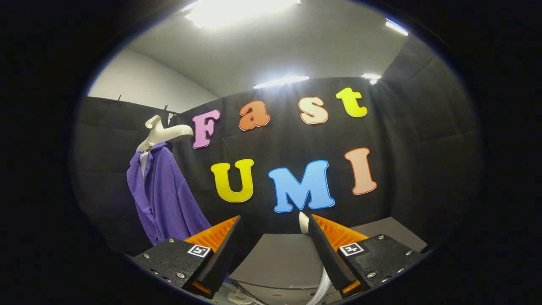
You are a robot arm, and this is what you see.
<question>Using depth, how far is the grey desk at <280, 259> from point <168, 127>? Reply in plain English.</question>
<answer>I get 1509 mm.</answer>
<question>Can you tell how far the grey desk at <280, 259> is from the camera? Reply in plain English.</question>
<answer>300 mm from the camera.</answer>
<question>If you measured straight from the purple shirt at <163, 199> to point <375, 116> with a ruler, what would you get? Reply in plain English.</question>
<answer>Estimated: 1083 mm.</answer>
<question>how far apart point <327, 64> and point <170, 93>
Reply in plain English.</question>
<answer>Best guess: 2987 mm.</answer>
<question>Using depth, how far is point <364, 121> from point <171, 216>? Reply in plain English.</question>
<answer>About 1020 mm, straight-line.</answer>
<question>Guess how far the purple shirt at <163, 199> is from the lens. Reply in plain English.</question>
<answer>The purple shirt at <163, 199> sits about 253 mm away.</answer>
<question>Which is closer to the camera if you compare point <327, 64> and point <375, 116>? Reply in plain English.</question>
<answer>Point <375, 116> sits closer.</answer>
<question>What distance is point <171, 216> from the camera at? Reply in plain English.</question>
<answer>Approximately 245 mm.</answer>
